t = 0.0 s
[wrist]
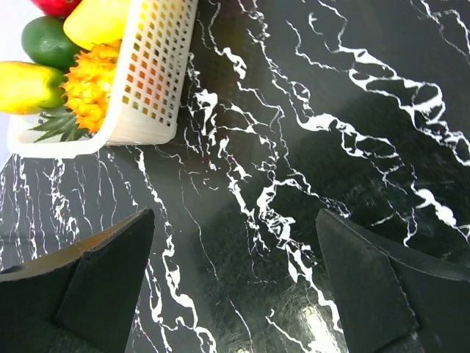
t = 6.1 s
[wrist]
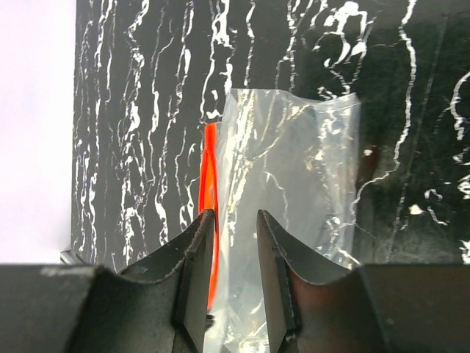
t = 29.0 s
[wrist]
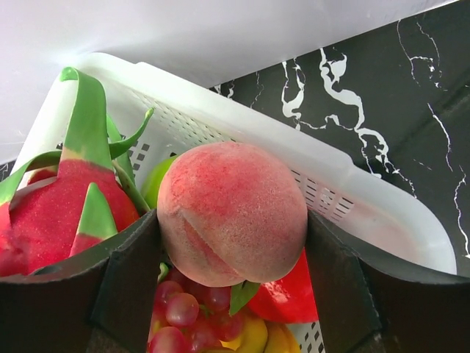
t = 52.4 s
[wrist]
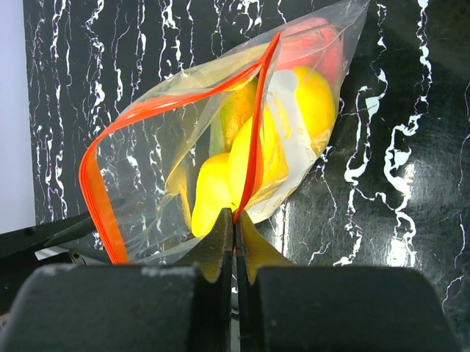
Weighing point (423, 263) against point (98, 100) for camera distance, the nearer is point (423, 263).
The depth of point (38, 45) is 58 cm.
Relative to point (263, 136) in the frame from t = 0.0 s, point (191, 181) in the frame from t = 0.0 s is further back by 5 cm.
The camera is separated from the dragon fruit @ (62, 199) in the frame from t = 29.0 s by 14 cm.
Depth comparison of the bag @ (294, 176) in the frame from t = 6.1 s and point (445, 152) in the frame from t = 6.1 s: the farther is the bag @ (294, 176) in the frame from t = 6.1 s.
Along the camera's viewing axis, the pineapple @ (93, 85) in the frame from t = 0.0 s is 28 cm out.
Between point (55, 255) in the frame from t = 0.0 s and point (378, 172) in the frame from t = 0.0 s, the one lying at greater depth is point (378, 172) in the frame from t = 0.0 s.
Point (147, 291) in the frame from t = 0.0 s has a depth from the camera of 33 cm.
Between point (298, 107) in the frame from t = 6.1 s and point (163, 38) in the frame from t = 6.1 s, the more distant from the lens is point (163, 38) in the frame from t = 6.1 s.
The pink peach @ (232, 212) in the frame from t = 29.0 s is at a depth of 11 cm.
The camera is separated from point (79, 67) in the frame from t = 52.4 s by 52 cm.
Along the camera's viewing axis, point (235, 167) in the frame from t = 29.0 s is 12 cm out.
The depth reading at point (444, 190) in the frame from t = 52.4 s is 28 cm.
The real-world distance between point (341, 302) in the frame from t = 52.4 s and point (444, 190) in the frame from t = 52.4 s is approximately 31 cm.
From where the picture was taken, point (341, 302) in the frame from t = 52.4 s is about 3 cm away.
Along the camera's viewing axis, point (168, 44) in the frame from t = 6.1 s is 35 cm out.
